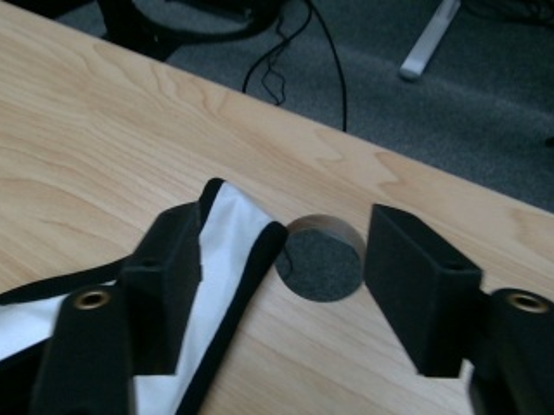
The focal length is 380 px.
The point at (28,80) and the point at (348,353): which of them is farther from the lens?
the point at (28,80)
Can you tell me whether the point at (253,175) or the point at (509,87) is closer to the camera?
the point at (253,175)
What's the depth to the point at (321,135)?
approximately 9.7 inches
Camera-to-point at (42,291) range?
approximately 7.2 inches
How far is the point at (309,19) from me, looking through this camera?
approximately 59.0 inches
